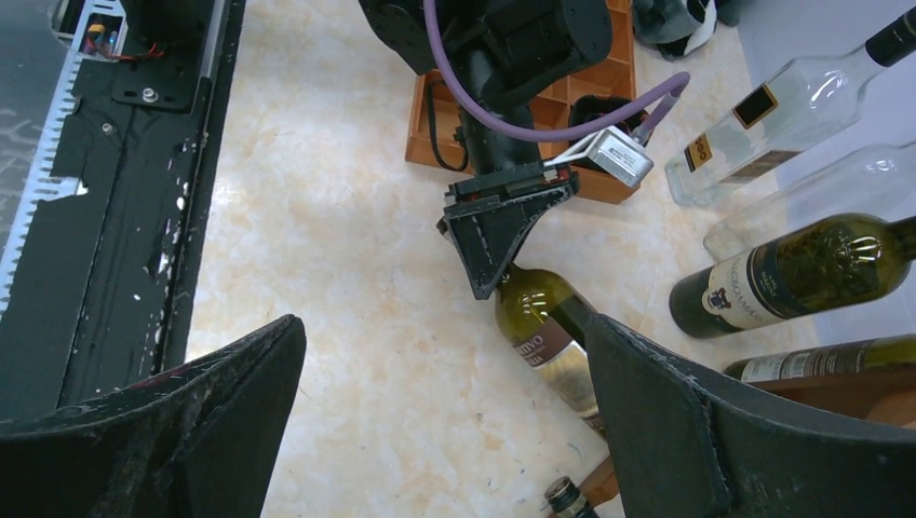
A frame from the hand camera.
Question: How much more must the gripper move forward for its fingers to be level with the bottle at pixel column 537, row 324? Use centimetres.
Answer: 12.6 cm ahead.

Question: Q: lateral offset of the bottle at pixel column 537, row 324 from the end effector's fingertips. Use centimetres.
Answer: Roughly 6.8 cm right.

